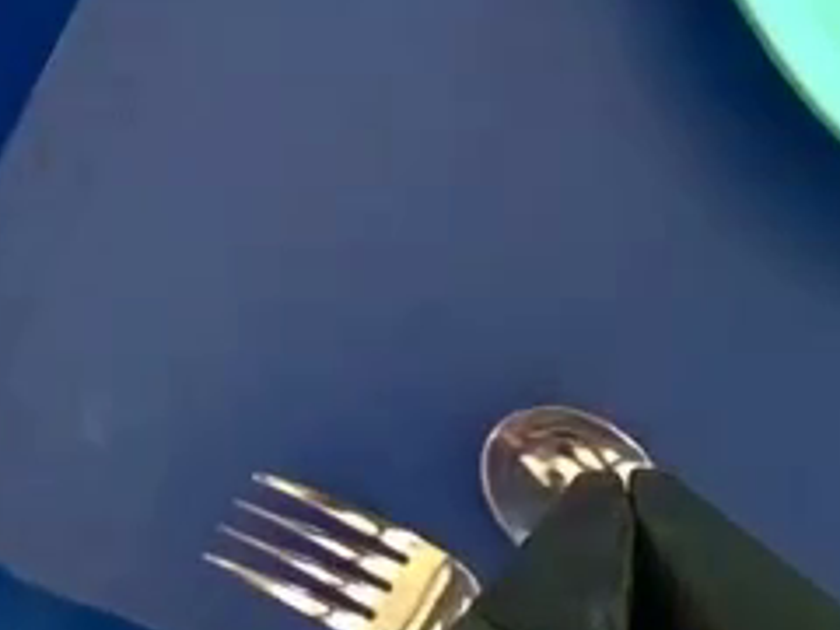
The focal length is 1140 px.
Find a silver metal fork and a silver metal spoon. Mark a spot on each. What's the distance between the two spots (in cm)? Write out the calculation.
Silver metal fork: at (358, 575), depth ≈ 25.1 cm
Silver metal spoon: at (554, 446), depth ≈ 25.9 cm
Gap in the image plane ≈ 5.2 cm
Depth gap = 25.9 - 25.1 = 0.8 cm
Total distance = sqrt(gap in the image plane^2 + depth gap^2) = sqrt(5.2^2 + 0.8^2) = 5.3 cm
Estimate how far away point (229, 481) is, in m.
0.25
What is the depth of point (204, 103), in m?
0.26
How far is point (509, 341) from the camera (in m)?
0.26
